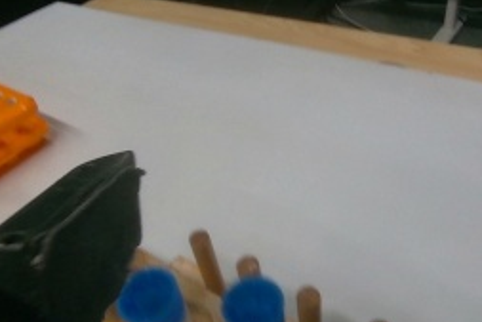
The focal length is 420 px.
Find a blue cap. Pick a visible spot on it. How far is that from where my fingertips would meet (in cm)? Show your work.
Where the fingertips would meet: pixel (313, 172), depth ≈ 11.2 cm
Blue cap: pixel (252, 298), depth ≈ 10.6 cm
Forward = object depth - fingertip depth = 10.6 - 11.2 = -0.6 cm
Right of the fingertips ≈ -1.6 cm
Down from the fingertips ≈ 3.2 cm
Straight-line distance = √(forward² + right² + down²) = √((-0.6)² + (-1.6)² + 3.2²) = 3.6 cm
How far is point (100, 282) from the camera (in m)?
0.07
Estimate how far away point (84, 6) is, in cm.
68.4
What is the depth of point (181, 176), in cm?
32.9
